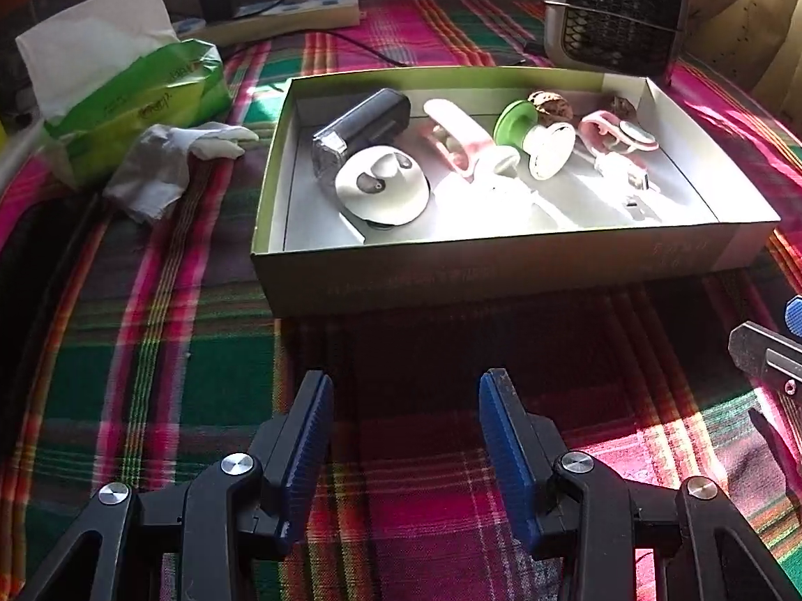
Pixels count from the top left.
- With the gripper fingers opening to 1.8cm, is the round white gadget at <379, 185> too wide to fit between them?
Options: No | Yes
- Yes
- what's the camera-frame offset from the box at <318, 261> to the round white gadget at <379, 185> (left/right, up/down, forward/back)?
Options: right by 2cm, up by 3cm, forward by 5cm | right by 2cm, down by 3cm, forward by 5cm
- right by 2cm, up by 3cm, forward by 5cm
